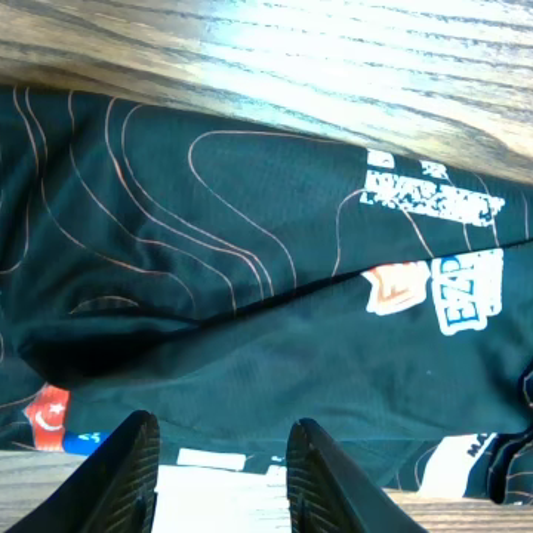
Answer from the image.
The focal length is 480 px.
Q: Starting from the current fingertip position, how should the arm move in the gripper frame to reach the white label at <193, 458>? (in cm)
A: Go 1.5cm to the left, 10.5cm down and 9.0cm forward.
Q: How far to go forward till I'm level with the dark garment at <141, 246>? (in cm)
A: Approximately 8.2cm.
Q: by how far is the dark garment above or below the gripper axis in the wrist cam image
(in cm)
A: Jog 0.5cm up.
